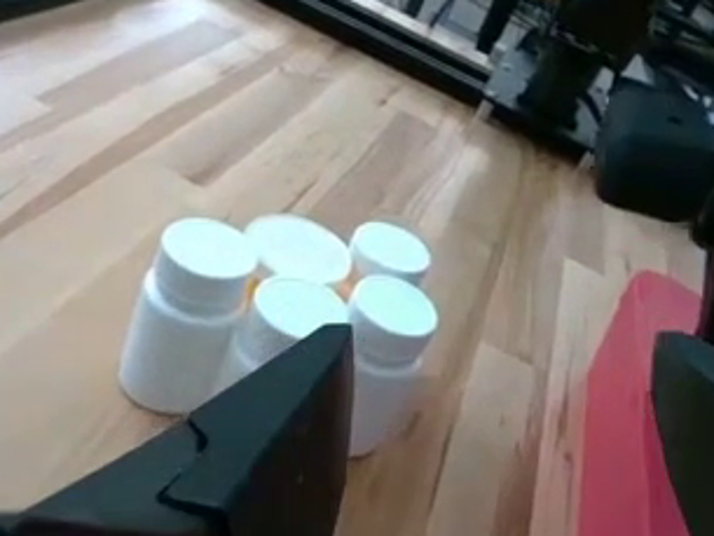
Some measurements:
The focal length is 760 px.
(1) Before I pick it up, is the largest bottle cap located at [202, 263] wider than 0.02 m?
Solution: Yep.
(2) What's the distance from my viewpoint to the largest bottle cap located at [202, 263]? A rough figure will do.
Solution: 0.27 m.
